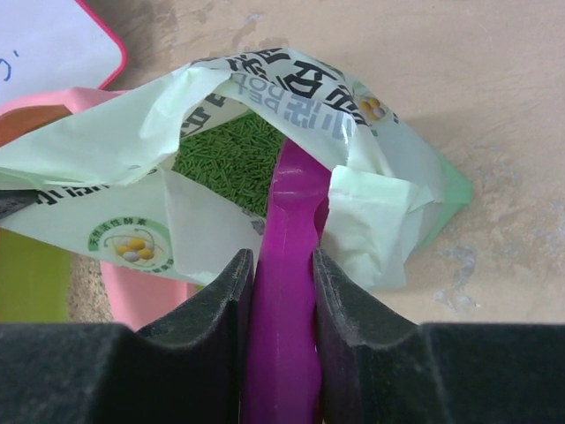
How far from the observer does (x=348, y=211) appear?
0.483 feet

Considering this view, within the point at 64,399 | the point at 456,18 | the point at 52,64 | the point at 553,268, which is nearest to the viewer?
the point at 64,399

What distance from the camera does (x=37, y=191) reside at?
0.180m

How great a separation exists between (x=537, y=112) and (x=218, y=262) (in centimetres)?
29.6

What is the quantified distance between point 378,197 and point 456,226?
0.212 meters

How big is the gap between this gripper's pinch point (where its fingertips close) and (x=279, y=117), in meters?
0.058

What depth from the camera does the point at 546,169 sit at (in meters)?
0.302

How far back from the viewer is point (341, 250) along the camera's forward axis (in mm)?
156

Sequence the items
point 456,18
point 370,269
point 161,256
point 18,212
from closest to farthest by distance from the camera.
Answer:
point 370,269 < point 18,212 < point 161,256 < point 456,18

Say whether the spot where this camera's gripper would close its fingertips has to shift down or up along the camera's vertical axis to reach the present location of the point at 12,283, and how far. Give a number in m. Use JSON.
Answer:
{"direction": "down", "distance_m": 0.068}

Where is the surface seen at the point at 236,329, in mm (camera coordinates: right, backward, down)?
(-11, -89, 28)

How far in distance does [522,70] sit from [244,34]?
0.289 meters

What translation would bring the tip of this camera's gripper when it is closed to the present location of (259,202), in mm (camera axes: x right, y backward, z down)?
(-13, -63, -23)

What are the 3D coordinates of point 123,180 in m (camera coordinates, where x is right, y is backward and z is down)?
(-0.064, -0.154, -0.012)

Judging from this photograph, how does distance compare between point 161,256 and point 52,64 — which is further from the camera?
point 52,64

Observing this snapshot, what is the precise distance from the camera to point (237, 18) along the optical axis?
17.81 inches

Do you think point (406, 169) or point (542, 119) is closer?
point (406, 169)

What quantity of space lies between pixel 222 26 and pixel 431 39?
9.49 inches

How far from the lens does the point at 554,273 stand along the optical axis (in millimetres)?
290

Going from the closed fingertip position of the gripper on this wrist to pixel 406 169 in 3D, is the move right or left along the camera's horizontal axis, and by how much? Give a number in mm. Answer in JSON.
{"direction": "right", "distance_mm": 68}

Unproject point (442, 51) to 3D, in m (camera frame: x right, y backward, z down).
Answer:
(0.147, -0.349, -0.147)

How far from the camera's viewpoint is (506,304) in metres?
0.301

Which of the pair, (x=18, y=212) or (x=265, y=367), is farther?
(x=18, y=212)

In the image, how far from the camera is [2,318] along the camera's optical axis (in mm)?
437

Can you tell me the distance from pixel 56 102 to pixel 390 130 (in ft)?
0.892

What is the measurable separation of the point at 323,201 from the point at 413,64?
0.862 ft

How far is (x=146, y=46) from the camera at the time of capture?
50.7 centimetres
